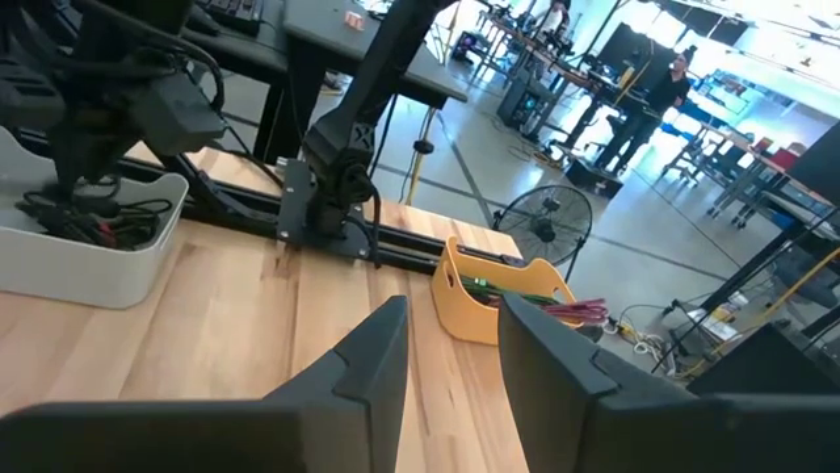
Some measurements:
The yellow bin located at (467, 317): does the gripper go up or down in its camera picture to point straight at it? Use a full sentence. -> To face the yellow bin head-on, the arm should shift in its camera frame down.
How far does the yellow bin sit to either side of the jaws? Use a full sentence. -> The TCP must translate sideways to align with the yellow bin, by 5.4 cm to the right.
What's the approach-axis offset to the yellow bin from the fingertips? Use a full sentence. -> The along-axis distance from the fingertips to the yellow bin works out to 37.3 cm.
